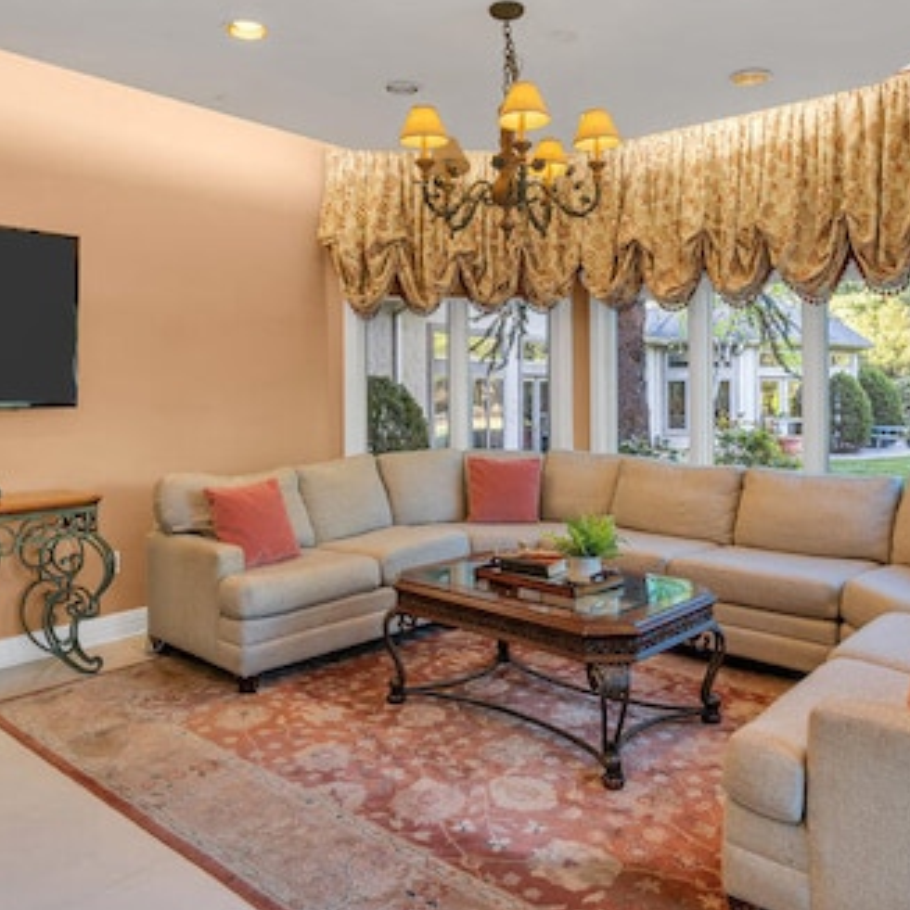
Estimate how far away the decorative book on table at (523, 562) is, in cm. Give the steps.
Opposite edges: (492, 556), (566, 567)
Physical span ≈ 30.8 cm
Span in pixels = √((566 - 492)² + (567 - 556)²) = 75 px
Focal length ≈ 840 px
Distance from the camera = focal length × physical span / span in pixels = 840 × 30.8 / 75 = 345.0 cm
